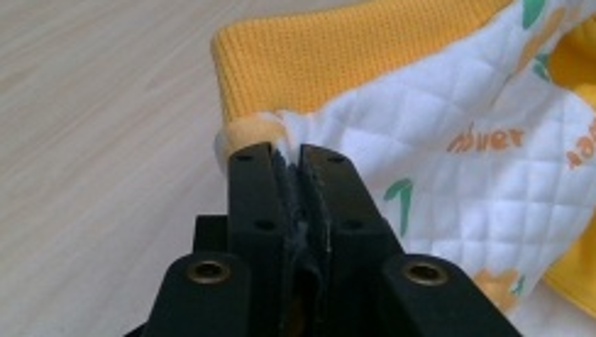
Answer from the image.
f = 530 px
Question: I'm wondering how far pixel column 428, row 23 is from pixel column 216, row 245. [cm]
Answer: 6.7 cm

Question: Next: pixel column 6, row 213 or pixel column 428, row 23, which is closer to the camera?
Answer: pixel column 428, row 23

Question: What's the straight distance from pixel column 426, row 72 over to pixel column 269, row 289 in cm?
Answer: 5.8 cm

Question: Let me know the depth of pixel column 558, row 272. [cm]
Answer: 21.8 cm

Question: What's the distance between pixel column 28, row 274 and pixel column 558, row 272 in cm?
Answer: 21.3 cm

Question: quick q: pixel column 28, row 274 farther from cam than pixel column 426, row 72?
Answer: yes

Question: Depth reading at pixel column 269, row 289 in cm?
Answer: 7.8 cm

